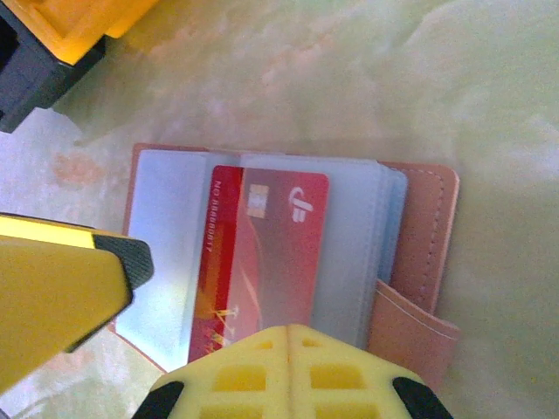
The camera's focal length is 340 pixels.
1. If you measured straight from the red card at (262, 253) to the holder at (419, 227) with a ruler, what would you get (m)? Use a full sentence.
Between the red card at (262, 253) and the holder at (419, 227), the distance is 0.049m.
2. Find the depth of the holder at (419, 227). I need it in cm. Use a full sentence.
From where the picture was taken, the holder at (419, 227) is about 9.4cm away.
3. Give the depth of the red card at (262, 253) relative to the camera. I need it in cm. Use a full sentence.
The red card at (262, 253) appears at a camera distance of 11.2cm.
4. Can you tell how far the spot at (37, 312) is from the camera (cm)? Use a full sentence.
From the lens, the spot at (37, 312) is about 7.2cm away.
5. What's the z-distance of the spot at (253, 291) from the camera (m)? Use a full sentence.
In this image, the depth of the spot at (253, 291) is roughly 0.113m.
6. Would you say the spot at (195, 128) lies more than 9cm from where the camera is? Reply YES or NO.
YES
